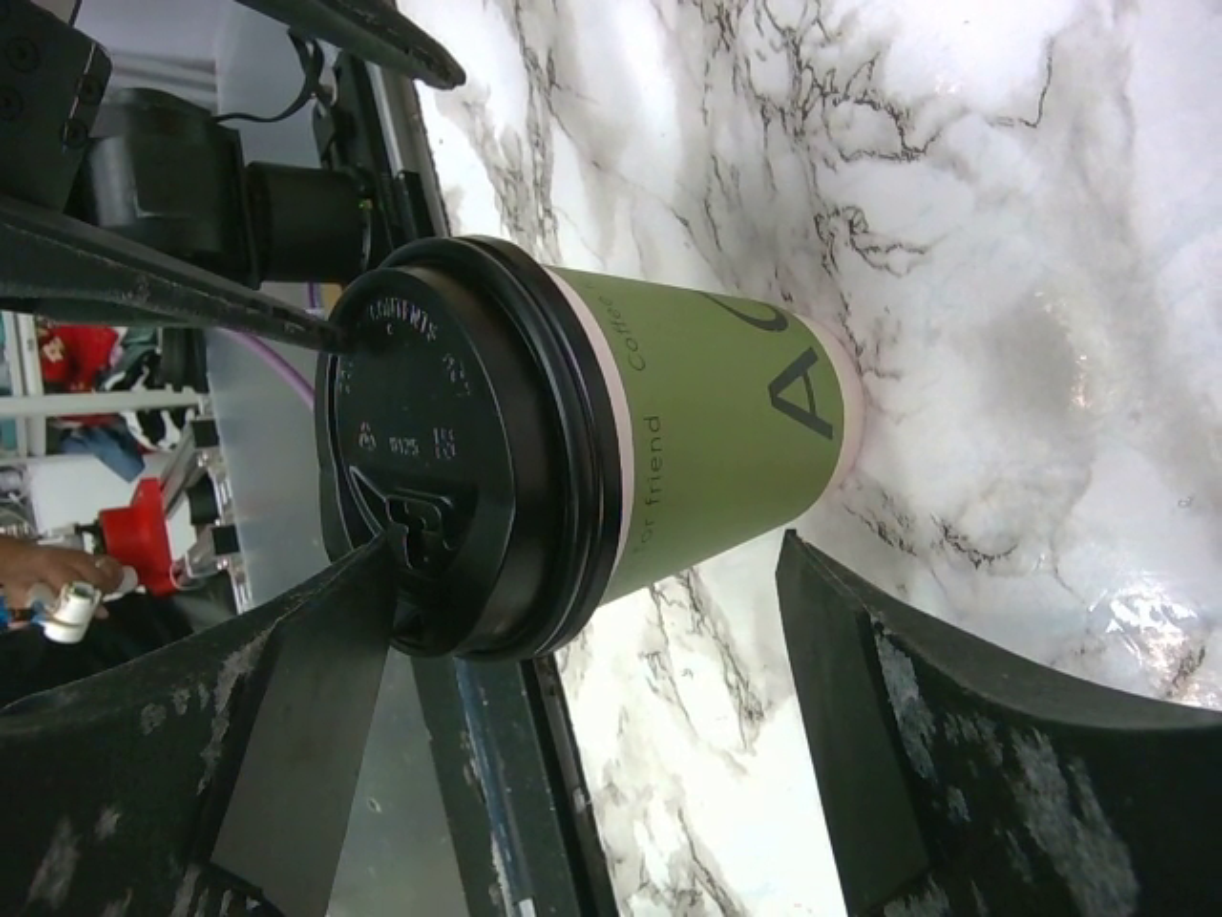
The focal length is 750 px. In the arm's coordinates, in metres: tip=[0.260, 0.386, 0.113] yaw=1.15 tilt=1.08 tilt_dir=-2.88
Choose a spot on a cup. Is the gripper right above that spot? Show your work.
Cup: pixel (554, 438)
Spot straight below the gripper: (585, 561)
Offset right in the image: about 0.011 m, after correcting for the viewing angle (in raw pixels, the point is left of the landing spot)
Offset up in the image: about 0.026 m
Image right, in the arm's axes = (cos(yaw), sin(yaw)) = (cos(1.15), sin(1.15)) = (0.408, 0.913)
Image up, in the arm's axes = (-sin(yaw), cos(yaw)) = (-0.913, 0.408)
Move = offset right * image right + offset up * image up = 0.011 * (0.408, 0.913) + 0.026 * (-0.913, 0.408) = (-0.019, 0.021) m
Target = tip + move = (0.260, 0.386) + (-0.019, 0.021) = (0.241, 0.407) m
Distance to move = sqrt((-0.019)^2 + 0.021^2) = 0.028 m
Lined up (within 0.02 m)? 0.028 >= 0.02, so no
